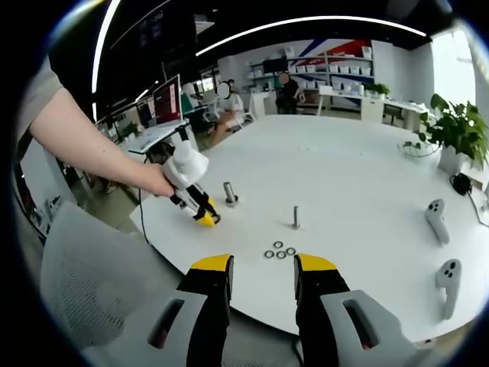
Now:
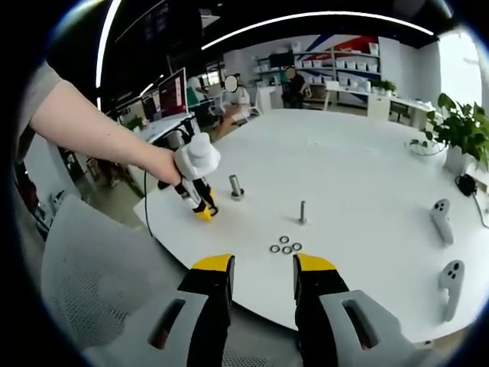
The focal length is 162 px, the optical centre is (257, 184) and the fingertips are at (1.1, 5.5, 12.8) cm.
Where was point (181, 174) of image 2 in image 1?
[173, 185]
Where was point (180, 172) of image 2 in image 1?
[171, 183]
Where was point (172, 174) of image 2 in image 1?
[164, 186]
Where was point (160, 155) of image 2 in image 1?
[150, 170]
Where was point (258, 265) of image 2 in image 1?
[254, 270]
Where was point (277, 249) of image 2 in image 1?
[271, 254]
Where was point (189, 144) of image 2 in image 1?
[173, 156]
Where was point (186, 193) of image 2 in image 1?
[181, 202]
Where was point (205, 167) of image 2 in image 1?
[192, 174]
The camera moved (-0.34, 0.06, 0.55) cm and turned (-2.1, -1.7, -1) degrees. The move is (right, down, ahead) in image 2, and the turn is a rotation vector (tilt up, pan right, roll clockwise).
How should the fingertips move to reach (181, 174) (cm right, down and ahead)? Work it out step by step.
Match in image 1: (173, 185)
Lens distortion: small
Without the rotation = (173, 185) rotated by (2.1, 1.7, 1) degrees = (179, 178)
Parallax in y = 178 - 174 = 4 px, too small to triangulate
Estimated depth ~ 29.3 cm
Right of the camera ~ -14.9 cm
Down from the camera ~ -1.9 cm
Offset = (right, down, depth) - fingertips = (-14.9, -1.9, 29.3) - (1.1, 5.5, 12.8) = (-16.0, -7.4, 16.5) cm
Would closing now pinch that exact spot? no
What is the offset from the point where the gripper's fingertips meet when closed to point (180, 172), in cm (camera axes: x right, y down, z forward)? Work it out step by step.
Match in image 1: (171, 183)
Lens distortion: small
Without the rotation = (171, 183) rotated by (2.1, 1.7, 1) degrees = (177, 176)
Parallax in y = 176 - 172 = 4 px, too small to triangulate
Estimated depth ~ 29.1 cm
Right of the camera ~ -15.0 cm
Down from the camera ~ -2.3 cm
Offset = (right, down, depth) - fingertips = (-15.0, -2.3, 29.1) - (1.1, 5.5, 12.8) = (-16.1, -7.8, 16.3) cm
Would closing now pinch that exact spot? no
